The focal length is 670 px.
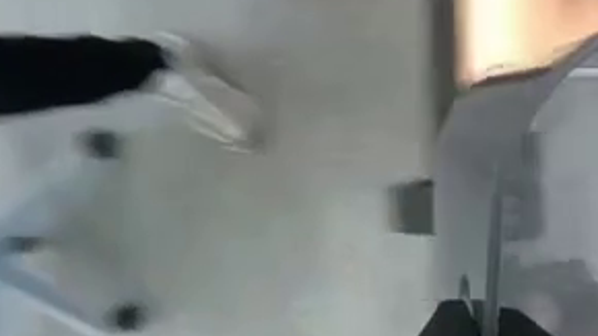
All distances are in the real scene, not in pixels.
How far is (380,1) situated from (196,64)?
37.2 cm

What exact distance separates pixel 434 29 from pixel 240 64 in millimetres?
985

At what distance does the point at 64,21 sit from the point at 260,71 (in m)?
0.46

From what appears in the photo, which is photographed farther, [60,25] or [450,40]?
[60,25]

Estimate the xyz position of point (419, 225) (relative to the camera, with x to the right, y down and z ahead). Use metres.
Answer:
(0.066, 0.031, 0.357)

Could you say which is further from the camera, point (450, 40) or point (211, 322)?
point (211, 322)

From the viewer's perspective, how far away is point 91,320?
1.47m

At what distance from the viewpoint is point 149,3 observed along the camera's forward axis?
1.40 m

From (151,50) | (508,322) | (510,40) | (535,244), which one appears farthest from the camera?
(151,50)

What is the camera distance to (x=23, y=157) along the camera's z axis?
1577mm

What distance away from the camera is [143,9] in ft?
4.60

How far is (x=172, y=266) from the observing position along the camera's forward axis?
1434 millimetres

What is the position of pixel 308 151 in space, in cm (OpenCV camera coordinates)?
(2.2, -3.0, 126.8)

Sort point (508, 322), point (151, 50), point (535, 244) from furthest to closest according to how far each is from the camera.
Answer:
1. point (151, 50)
2. point (535, 244)
3. point (508, 322)

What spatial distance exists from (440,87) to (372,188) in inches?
34.15

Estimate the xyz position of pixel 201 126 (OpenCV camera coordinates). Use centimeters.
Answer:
(-17.7, -7.5, 132.0)

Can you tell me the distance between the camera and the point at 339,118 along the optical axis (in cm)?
123.3

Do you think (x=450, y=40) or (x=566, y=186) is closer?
(x=566, y=186)

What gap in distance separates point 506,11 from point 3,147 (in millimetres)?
1463

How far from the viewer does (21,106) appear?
104.4cm

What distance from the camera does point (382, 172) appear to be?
1.20m

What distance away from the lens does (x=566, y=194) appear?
158 mm

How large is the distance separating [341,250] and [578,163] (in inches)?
43.62
